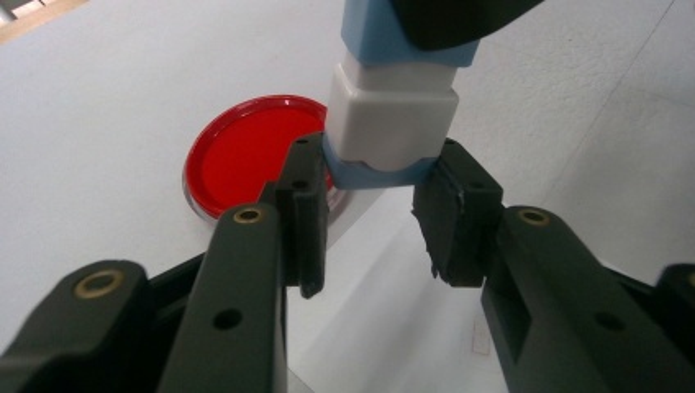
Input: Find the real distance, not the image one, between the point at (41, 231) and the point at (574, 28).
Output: about 313 mm
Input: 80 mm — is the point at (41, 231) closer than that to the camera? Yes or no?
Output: no
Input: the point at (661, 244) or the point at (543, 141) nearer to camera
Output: the point at (661, 244)
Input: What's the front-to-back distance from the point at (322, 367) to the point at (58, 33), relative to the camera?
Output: about 159 mm
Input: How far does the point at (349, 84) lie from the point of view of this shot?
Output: about 61 mm
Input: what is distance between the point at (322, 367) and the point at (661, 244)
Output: about 136 mm
